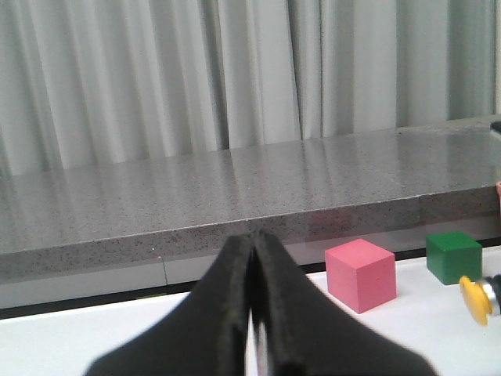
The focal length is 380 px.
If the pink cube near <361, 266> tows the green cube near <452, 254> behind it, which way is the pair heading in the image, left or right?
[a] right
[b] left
b
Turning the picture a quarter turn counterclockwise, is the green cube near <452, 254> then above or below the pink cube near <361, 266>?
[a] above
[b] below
a
